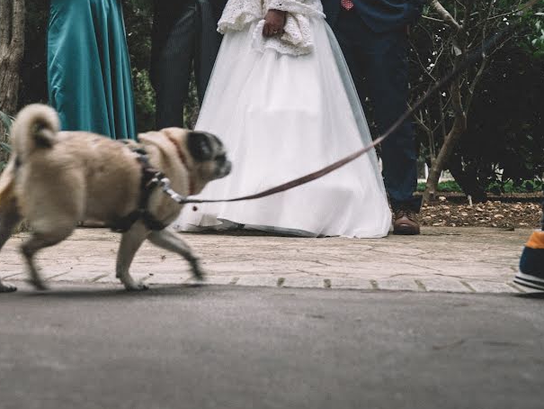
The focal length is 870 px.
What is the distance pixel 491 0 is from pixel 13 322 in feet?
23.8

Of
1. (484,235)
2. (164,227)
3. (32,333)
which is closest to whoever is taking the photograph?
(32,333)

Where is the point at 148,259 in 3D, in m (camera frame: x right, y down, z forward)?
(-0.63, 0.28, 4.47)

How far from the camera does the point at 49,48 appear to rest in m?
6.54

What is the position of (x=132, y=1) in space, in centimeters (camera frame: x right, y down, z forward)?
(-261, -380, 1655)

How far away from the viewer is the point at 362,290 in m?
3.23

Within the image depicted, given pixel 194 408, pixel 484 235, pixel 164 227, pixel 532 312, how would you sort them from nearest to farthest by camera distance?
pixel 194 408 < pixel 532 312 < pixel 164 227 < pixel 484 235

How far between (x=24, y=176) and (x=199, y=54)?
384 centimetres

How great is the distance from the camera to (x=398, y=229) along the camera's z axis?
20.0ft

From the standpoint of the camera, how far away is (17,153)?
2.92 meters

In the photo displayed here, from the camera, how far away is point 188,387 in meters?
1.72

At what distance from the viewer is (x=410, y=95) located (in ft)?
31.0

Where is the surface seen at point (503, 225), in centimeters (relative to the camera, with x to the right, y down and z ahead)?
(202, 18, 750)

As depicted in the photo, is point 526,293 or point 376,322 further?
point 526,293

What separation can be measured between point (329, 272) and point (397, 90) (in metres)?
2.67

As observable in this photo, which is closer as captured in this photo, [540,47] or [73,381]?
[73,381]

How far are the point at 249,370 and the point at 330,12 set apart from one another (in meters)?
4.65

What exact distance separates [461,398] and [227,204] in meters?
4.23

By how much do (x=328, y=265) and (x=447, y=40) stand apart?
17.6 feet

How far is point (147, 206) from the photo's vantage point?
3138 millimetres

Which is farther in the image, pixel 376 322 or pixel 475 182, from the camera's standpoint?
pixel 475 182

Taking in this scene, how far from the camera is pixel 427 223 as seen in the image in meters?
7.78

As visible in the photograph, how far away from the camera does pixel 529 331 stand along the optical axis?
7.72ft
